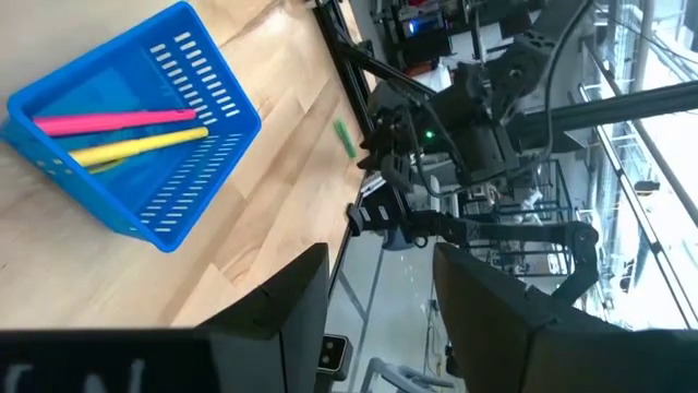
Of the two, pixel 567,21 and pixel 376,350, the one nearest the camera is pixel 567,21.
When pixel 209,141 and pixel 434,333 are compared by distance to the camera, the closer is pixel 209,141.
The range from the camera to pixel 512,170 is 440 mm.
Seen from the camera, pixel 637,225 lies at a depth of 3989 mm.
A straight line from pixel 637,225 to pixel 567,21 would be 4707 mm long.
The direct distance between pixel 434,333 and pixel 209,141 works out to 4682 mm.
